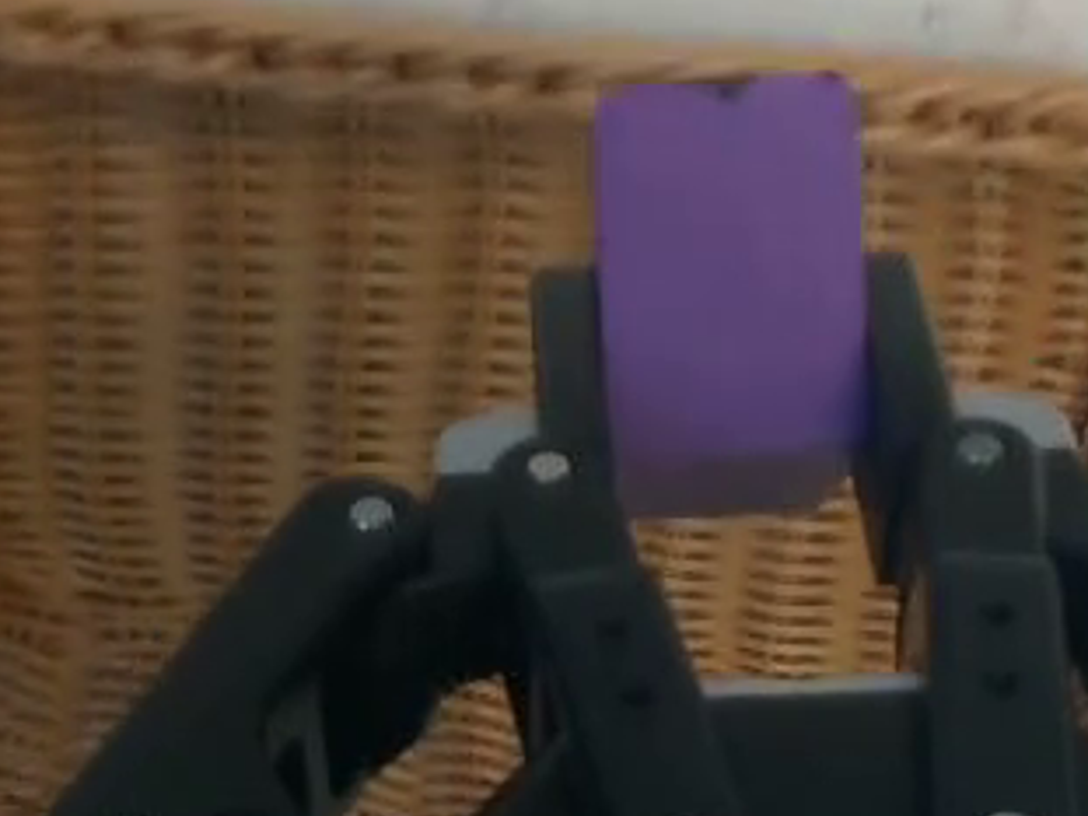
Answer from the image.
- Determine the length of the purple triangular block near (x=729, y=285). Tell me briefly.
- Around 4.1 centimetres long.
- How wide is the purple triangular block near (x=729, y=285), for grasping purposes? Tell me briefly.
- Roughly 2.5 centimetres.
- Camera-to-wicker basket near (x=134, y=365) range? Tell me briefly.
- The depth is 44.1 centimetres.
